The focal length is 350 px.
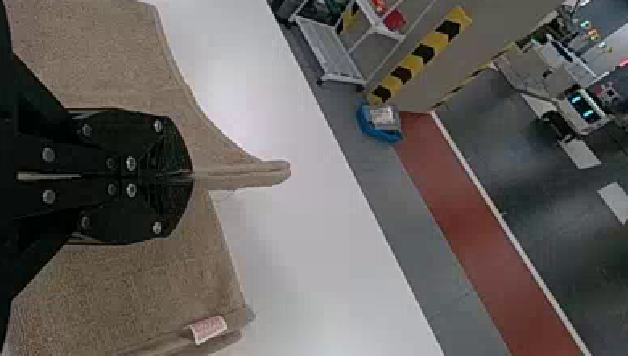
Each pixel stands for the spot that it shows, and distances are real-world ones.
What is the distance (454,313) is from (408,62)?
1.51 metres

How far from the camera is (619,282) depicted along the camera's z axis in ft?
11.81

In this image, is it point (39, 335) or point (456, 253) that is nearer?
point (39, 335)

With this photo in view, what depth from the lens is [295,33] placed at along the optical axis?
95.34 inches

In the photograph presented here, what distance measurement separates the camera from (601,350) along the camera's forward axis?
2575 mm

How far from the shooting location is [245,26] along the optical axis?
587 mm

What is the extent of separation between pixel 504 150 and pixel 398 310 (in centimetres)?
389.0

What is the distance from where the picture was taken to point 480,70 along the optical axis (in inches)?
103.86

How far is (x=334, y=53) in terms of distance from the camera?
2.40 metres

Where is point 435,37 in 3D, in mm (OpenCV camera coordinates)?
(727, -841, 2087)

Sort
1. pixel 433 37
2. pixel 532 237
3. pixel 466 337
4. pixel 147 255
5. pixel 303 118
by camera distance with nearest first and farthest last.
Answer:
pixel 147 255, pixel 303 118, pixel 466 337, pixel 433 37, pixel 532 237

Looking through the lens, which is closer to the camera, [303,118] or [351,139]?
[303,118]

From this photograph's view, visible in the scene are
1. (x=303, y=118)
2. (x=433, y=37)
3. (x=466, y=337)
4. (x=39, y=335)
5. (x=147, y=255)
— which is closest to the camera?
(x=39, y=335)

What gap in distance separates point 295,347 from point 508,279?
95.87 inches

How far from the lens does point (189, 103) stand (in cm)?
39.3

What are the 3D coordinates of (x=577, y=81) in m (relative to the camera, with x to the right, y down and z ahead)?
(5.575, -2.052, 7.396)

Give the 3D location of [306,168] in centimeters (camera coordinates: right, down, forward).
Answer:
(-1.0, -1.3, 48.3)

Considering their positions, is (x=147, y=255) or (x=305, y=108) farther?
(x=305, y=108)

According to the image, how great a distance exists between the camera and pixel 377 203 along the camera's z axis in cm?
192.3

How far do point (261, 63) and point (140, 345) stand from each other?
43.1 cm

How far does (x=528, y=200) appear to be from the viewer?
3.37 metres

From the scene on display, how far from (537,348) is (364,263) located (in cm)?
227.6

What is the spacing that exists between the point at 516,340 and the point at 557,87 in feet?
22.61
